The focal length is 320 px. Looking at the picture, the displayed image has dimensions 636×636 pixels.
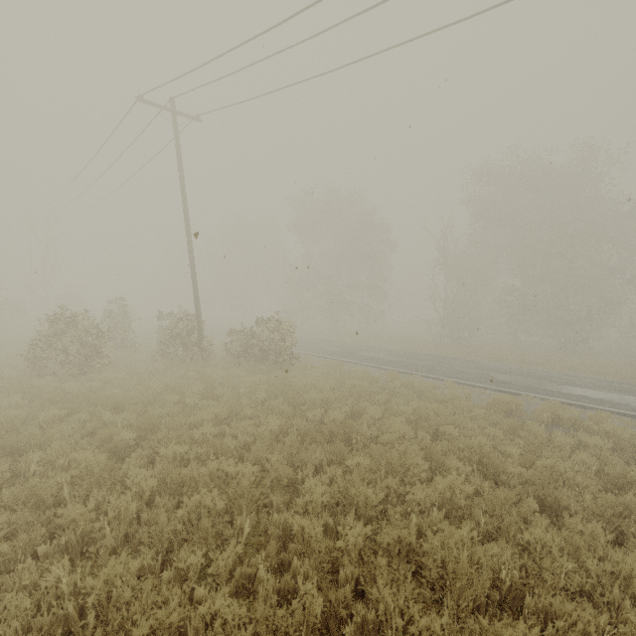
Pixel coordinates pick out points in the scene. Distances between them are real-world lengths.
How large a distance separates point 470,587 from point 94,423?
882 cm

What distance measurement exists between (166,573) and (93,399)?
718 centimetres

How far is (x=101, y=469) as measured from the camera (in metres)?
5.62

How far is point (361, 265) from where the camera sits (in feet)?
112

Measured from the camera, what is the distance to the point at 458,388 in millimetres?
13812

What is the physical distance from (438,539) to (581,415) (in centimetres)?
998

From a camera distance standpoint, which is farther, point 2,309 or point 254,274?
point 254,274

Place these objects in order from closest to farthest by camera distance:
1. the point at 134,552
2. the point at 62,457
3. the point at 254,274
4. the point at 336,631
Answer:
the point at 336,631
the point at 134,552
the point at 62,457
the point at 254,274

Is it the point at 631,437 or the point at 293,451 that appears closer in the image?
the point at 293,451

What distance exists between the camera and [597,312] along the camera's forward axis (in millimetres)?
26250

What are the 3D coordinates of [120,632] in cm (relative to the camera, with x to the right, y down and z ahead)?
(-203, 323, 327)

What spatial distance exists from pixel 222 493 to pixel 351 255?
2860 cm

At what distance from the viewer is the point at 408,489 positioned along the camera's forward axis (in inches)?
224

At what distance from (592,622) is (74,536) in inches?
250

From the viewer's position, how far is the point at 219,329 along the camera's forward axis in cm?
3250

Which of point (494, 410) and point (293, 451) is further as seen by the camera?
point (494, 410)

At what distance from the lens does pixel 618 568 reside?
396 centimetres

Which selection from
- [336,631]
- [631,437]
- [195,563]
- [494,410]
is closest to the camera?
[336,631]

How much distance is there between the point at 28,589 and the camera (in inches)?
146

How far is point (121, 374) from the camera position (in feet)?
40.7

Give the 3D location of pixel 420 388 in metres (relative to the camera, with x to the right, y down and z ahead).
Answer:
(4.36, 2.97, 13.48)
